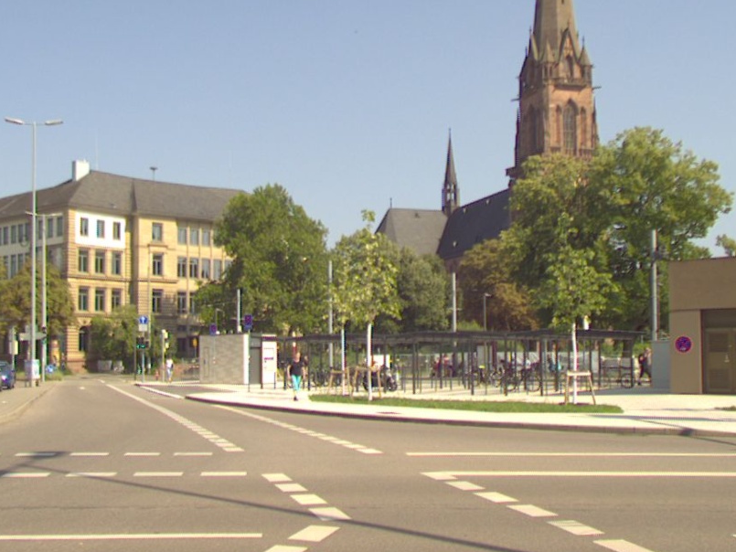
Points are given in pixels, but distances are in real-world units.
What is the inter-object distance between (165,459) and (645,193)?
7322cm

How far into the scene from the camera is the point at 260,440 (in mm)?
14293

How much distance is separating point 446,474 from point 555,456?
8.02 feet

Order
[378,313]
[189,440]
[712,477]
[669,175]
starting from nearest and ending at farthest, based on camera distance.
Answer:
[712,477] < [189,440] < [378,313] < [669,175]

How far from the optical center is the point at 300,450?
12.5 metres

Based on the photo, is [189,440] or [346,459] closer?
[346,459]

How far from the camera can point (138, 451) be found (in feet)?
40.1

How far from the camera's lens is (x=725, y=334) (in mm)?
31618

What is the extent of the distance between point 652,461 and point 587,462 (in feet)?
2.91

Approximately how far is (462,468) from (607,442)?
4654 millimetres

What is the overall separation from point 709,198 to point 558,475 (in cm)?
7068

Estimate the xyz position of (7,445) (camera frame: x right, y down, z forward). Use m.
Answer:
(-5.16, 2.37, 12.65)

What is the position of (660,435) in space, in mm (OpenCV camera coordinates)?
(5137, 2759, 16393)

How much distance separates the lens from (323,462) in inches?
430

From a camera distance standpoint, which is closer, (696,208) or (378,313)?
(378,313)

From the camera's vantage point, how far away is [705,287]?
31819 millimetres

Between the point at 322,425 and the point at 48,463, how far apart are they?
321 inches

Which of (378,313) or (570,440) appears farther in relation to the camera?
(378,313)

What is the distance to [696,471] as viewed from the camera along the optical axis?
34.2ft

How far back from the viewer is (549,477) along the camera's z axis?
9870mm

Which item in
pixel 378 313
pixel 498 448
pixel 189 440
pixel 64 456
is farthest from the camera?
pixel 378 313

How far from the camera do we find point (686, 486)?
946cm

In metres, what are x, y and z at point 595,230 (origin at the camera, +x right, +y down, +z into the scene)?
(19.11, -3.60, 78.97)
